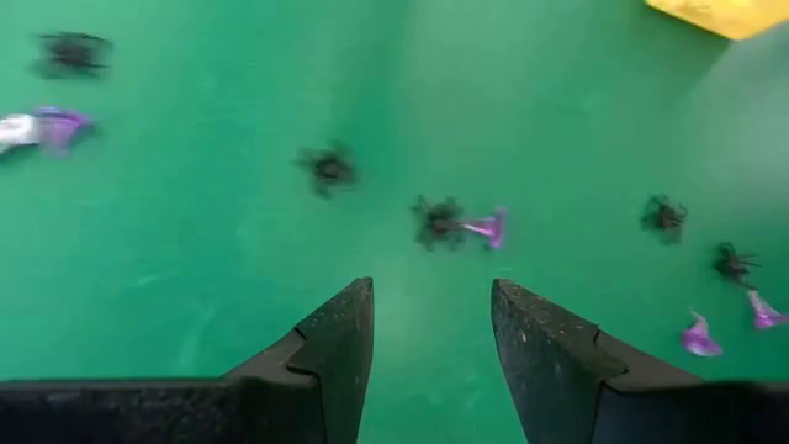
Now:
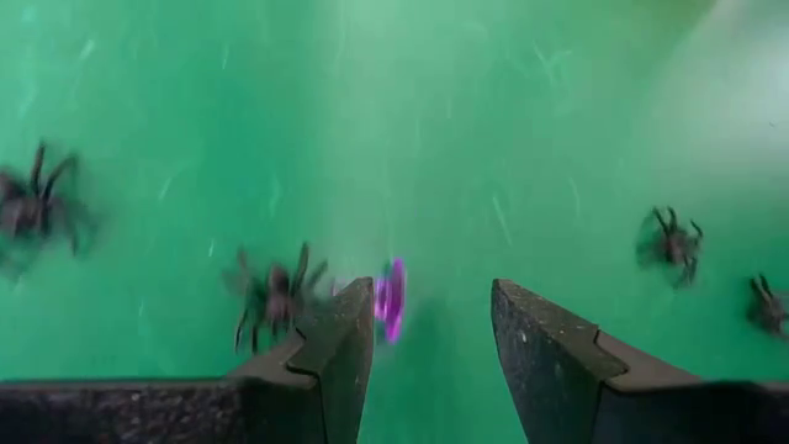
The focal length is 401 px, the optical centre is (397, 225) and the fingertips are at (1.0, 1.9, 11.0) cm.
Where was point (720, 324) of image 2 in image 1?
[695, 272]
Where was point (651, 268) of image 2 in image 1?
[649, 230]
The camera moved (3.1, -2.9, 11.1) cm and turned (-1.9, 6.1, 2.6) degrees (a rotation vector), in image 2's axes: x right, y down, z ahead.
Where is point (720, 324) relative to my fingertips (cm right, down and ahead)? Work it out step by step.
In image 1: (695, 272)
Lens distortion: small
Without the rotation = (695, 272) rotated by (1.9, -6.1, -2.6) degrees = (634, 244)
Shift in x = 634 - 720 = -86 px
Pixels from centre = 634 - 397 = 237 px
Depth = (focal length * move right - pixels from centre * move ahead) / shift = (401 * 3.1 - 237 * 11.1) / (-86) = (1243.1 - 2630.7) / (-86) = -1387.6 / (-86) = 16.1 cm
Right of the camera ≈ 13.1 cm
Down from the camera ≈ 4.1 cm
Offset = (right, down, depth) - fingertips = (13.1, 4.1, 16.1) - (1.0, 1.9, 11.0) = (12.1, 2.2, 5.1) cm
Would the fingertips close on that exact spot? no
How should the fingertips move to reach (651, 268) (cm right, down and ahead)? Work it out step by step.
In image 1: (649, 230)
Lens distortion: small
Without the rotation = (649, 230) rotated by (1.9, -6.1, -2.6) degrees = (593, 207)
Shift in y = 207 - 268 = -61 px
Pixels from centre = 207 - 225 = -18 px
Depth = (focal length * move down - pixels from centre * move ahead) / shift = (401 * (-2.9) - (-18) * 11.1) / (-61) = (-1162.9 - (-199.8)) / (-61) = -963.1 / (-61) = 15.8 cm
Right of the camera ≈ 10.2 cm
Down from the camera ≈ 1.7 cm
Offset = (right, down, depth) - fingertips = (10.2, 1.7, 15.8) - (1.0, 1.9, 11.0) = (9.2, -0.2, 4.8) cm
Would the fingertips close on that exact spot? no
